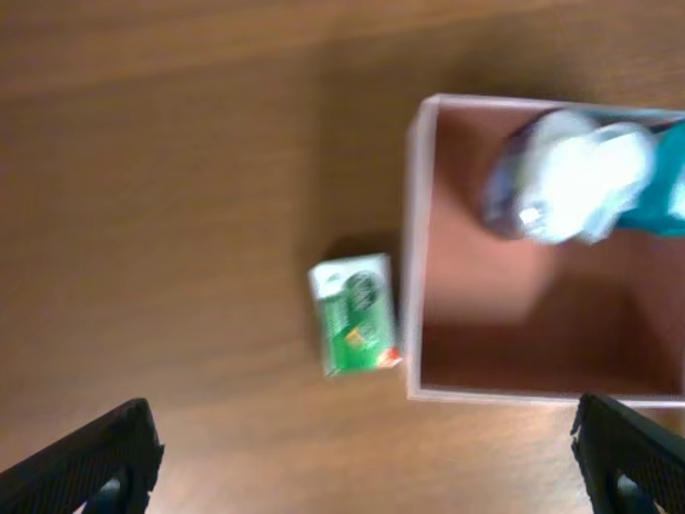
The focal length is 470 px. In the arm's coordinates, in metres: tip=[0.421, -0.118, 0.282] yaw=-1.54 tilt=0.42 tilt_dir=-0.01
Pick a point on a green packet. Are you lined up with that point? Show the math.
Green packet: pixel (350, 280)
Going straight down, the gripper lands at: (365, 290)
Gap right in the image: about -0.013 m
Gap up in the image: about 0.007 m
Image right, in the arm's axes = (cos(yaw), sin(yaw)) = (cos(-1.54), sin(-1.54)) = (0.031, -1.000)
Image up, in the arm's axes = (-sin(yaw), cos(yaw)) = (1.000, 0.031)
Move = gap right * image right + gap up * image up = -0.013 * (0.031, -1.000) + 0.007 * (1.000, 0.031) = (0.007, 0.013) m
Target = tip + move = (0.421, -0.118) + (0.007, 0.013) = (0.428, -0.105) m
Distance to move = sqrt(0.007^2 + 0.013^2) = 0.015 m
Lined up (within 0.02 m)? 0.015 < 0.02, so yes
